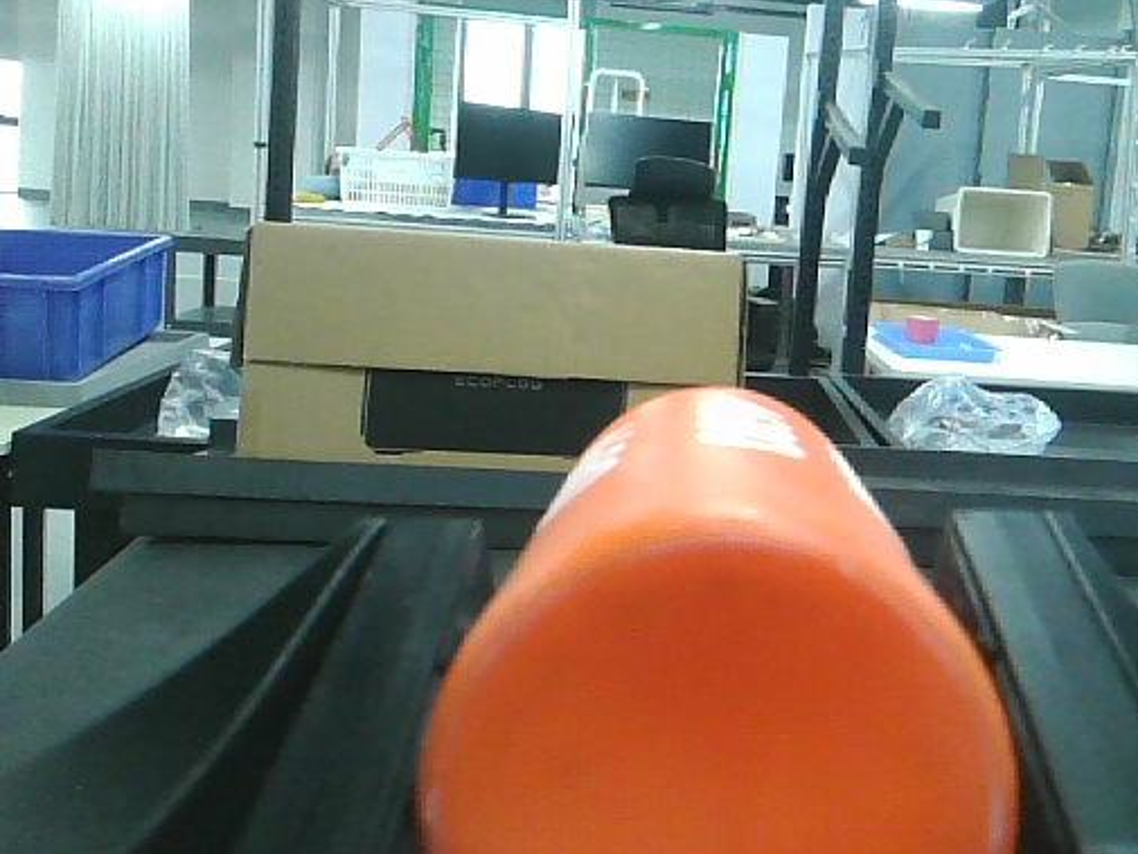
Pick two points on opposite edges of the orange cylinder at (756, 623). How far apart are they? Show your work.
Real size ≈ 3.6 cm
Endpoints: (476, 623), (958, 623)
Apparent size = 958 − 476 = 482 px
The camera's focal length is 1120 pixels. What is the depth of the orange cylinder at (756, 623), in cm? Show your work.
Depth = focal length × real size ÷ apparent size = 1120 × 3.6 ÷ 482 = 8.4 cm
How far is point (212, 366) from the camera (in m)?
1.43
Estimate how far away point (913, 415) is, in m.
1.77
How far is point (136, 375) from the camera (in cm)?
157.9
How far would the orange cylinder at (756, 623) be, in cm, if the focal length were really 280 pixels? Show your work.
Depth = focal length × real size ÷ apparent size = 280 × 3.6 ÷ 482 = 2.1 cm
